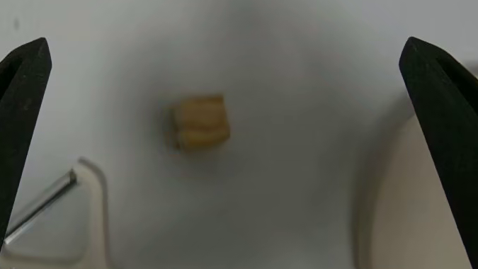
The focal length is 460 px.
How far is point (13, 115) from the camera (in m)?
0.101
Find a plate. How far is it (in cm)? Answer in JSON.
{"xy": [425, 212], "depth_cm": 28.3}
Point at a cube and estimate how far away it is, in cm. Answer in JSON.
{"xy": [200, 122], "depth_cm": 25.6}
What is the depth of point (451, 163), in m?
0.100
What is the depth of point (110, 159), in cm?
26.1
